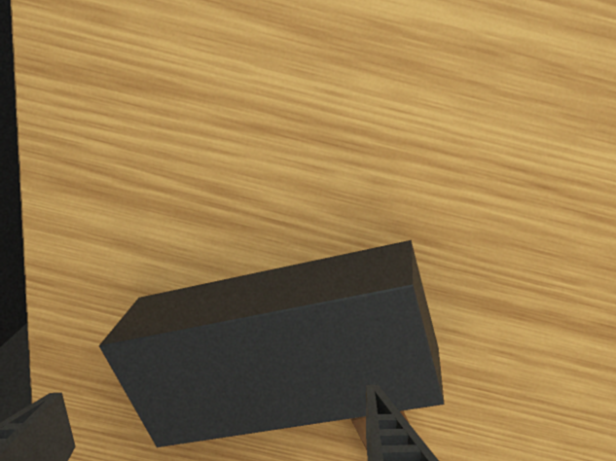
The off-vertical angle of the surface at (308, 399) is 90 deg.
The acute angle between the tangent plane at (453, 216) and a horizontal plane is 0 deg.
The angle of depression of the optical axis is 64 deg.
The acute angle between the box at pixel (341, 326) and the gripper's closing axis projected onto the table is 15 deg.
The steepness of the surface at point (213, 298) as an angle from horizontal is 90 deg.
